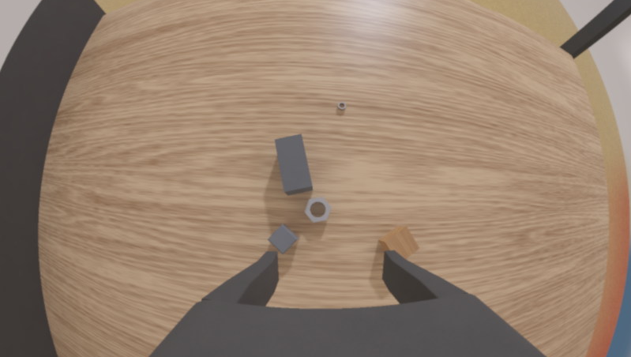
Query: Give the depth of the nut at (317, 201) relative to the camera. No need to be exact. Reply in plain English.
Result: The estimated depth of the nut at (317, 201) from the camera is 26 cm.
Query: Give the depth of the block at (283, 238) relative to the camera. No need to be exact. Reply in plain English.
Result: The estimated depth of the block at (283, 238) from the camera is 24 cm.
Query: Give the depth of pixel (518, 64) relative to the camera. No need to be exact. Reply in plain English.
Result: The estimated depth of pixel (518, 64) from the camera is 32 cm.
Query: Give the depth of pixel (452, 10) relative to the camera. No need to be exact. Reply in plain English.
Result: The estimated depth of pixel (452, 10) from the camera is 33 cm.
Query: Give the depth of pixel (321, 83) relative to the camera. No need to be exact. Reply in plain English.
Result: The estimated depth of pixel (321, 83) from the camera is 30 cm.
